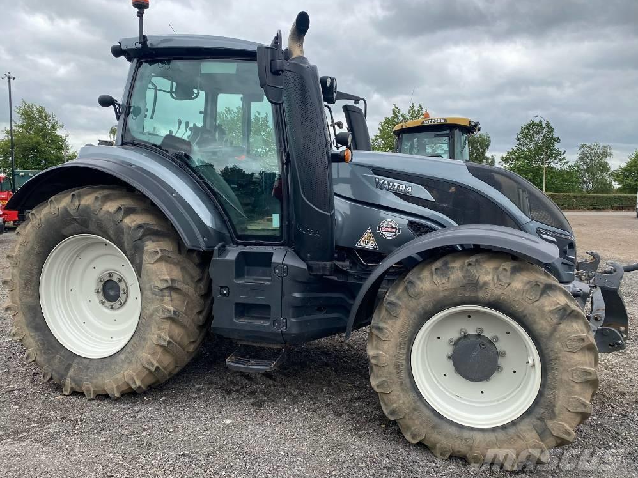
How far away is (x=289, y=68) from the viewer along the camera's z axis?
2.81 meters

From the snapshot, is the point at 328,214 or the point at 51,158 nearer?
the point at 328,214

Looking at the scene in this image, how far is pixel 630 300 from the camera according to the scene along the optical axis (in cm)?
618

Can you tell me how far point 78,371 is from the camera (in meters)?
3.16

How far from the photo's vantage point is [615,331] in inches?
110

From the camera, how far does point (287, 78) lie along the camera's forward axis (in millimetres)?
2825

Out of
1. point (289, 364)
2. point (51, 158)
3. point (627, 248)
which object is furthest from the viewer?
point (51, 158)

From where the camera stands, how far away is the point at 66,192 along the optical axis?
3338mm

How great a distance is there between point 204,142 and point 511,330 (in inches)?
89.2

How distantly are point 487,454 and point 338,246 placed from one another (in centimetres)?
152

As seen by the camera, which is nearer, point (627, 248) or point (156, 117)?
point (156, 117)

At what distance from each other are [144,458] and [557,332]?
7.28 ft

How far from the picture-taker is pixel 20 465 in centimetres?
238

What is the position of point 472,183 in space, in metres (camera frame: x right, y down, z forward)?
(1.02, -0.37, 3.12)

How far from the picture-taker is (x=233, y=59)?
3098 mm

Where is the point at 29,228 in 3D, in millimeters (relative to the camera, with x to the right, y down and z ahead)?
(-2052, -75, 3337)

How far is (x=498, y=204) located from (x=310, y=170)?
1253 mm

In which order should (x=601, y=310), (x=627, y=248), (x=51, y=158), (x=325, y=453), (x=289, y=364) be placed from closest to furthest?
(x=325, y=453) → (x=601, y=310) → (x=289, y=364) → (x=627, y=248) → (x=51, y=158)

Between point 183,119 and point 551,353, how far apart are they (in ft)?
8.84

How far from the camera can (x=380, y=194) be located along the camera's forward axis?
10.4ft

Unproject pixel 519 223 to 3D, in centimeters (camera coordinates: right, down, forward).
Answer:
(132, -10, 311)

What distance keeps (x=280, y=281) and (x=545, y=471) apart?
5.75 feet

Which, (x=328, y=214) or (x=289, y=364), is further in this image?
(x=289, y=364)
